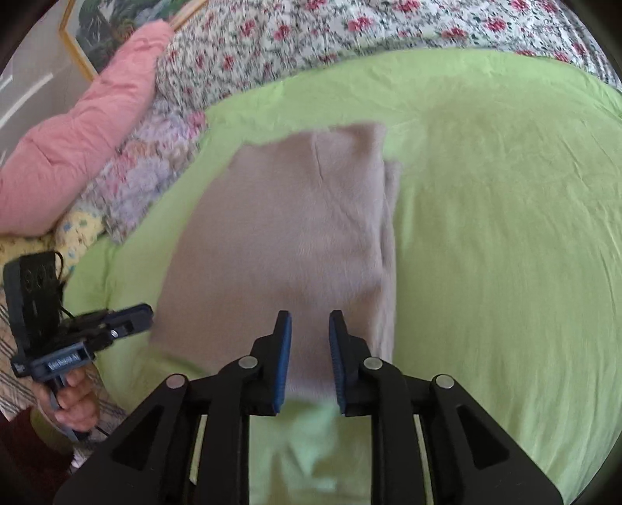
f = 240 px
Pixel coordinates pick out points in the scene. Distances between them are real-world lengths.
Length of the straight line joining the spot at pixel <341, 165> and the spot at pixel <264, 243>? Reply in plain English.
Roughly 3.9 in in a straight line.
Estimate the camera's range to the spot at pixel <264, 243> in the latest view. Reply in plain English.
Roughly 7.5 in.
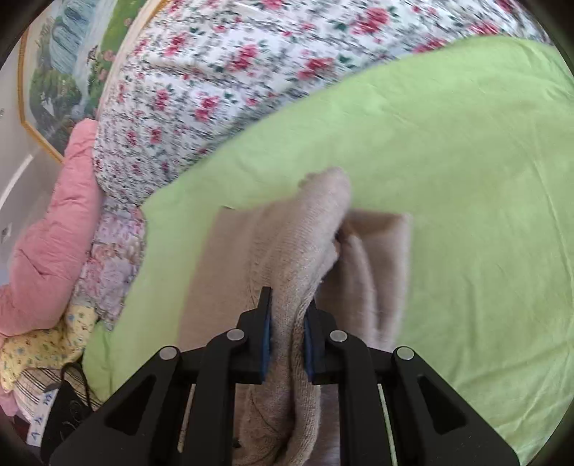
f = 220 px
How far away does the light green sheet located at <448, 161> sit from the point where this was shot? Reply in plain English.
Roughly 5.8 in from the viewpoint.
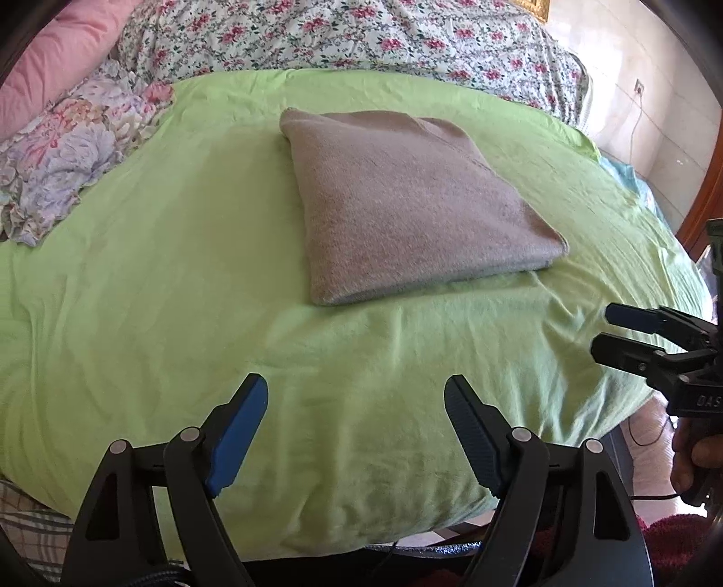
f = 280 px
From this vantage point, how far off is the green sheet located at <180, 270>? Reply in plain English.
I'd say 7.4 in.
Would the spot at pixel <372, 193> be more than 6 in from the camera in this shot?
Yes.
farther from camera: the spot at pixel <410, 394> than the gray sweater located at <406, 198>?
No.
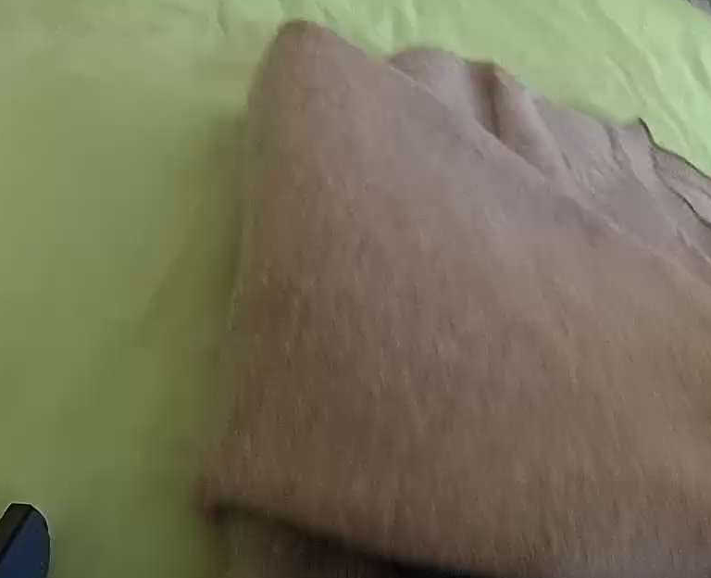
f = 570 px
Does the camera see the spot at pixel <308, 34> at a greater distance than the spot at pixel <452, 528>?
Yes.
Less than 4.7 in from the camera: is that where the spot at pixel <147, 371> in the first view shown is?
No.
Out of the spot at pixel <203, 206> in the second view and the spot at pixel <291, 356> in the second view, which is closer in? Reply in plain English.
The spot at pixel <291, 356> in the second view, it seems.
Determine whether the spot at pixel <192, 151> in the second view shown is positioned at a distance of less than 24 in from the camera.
Yes.
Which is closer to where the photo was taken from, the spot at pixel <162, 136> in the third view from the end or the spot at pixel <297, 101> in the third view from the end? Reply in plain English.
The spot at pixel <297, 101> in the third view from the end is nearer the lens.
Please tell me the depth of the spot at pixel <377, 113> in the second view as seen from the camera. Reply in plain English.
8.7 in or so.
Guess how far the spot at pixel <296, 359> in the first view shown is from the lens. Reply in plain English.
Estimated at 5.5 in.
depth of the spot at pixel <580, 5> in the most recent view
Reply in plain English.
It's 13.1 in away.
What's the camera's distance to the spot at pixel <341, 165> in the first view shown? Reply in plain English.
Estimated at 8.1 in.
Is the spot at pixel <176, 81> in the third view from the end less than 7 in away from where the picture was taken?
No.
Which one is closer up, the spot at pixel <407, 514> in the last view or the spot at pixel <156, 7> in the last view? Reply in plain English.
The spot at pixel <407, 514> in the last view is closest.
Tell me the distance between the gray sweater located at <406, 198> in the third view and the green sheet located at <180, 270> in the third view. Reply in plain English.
Approximately 7.5 in.
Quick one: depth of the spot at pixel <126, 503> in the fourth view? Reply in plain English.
I'd estimate 4.5 in.
